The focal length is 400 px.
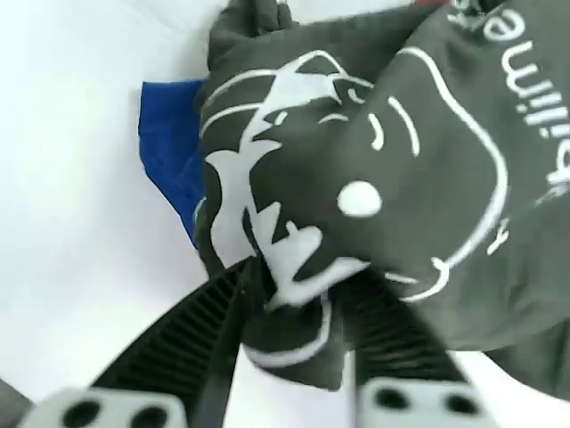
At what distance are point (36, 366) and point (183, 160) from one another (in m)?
0.19

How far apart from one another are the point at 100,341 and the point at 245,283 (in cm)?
21.6

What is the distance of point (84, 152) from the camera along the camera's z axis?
28.1 cm

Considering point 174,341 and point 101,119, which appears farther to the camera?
point 101,119

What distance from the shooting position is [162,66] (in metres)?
0.27

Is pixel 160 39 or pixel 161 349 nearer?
pixel 161 349

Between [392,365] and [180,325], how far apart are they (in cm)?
5.0

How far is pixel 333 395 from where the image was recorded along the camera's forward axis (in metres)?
0.27

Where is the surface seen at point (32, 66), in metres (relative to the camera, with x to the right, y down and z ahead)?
(-0.178, -0.104, 0.284)

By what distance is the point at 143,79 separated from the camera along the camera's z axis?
275 millimetres

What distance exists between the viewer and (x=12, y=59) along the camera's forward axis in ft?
0.94

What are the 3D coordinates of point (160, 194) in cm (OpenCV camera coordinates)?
(-8.5, -1.4, 27.7)

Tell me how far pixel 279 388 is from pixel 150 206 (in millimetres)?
151

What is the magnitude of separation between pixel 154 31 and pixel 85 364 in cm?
23.7

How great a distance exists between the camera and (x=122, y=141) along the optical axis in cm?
27.8

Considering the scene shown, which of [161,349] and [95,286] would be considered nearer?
[161,349]

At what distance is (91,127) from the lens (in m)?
0.28

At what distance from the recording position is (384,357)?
3.48 inches

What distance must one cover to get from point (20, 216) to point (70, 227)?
4.0cm

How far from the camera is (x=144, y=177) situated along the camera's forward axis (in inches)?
10.93

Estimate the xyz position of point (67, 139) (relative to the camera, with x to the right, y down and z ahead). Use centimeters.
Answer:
(-15.2, -5.2, 28.2)
